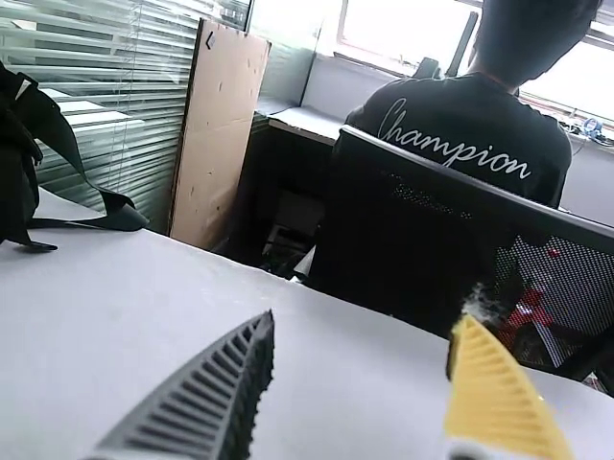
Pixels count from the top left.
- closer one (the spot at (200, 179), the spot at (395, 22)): The spot at (200, 179)
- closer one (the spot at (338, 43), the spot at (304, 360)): The spot at (304, 360)
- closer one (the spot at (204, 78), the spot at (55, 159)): The spot at (55, 159)
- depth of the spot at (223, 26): 103.7 cm
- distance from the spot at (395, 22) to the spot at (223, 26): 140.7 cm
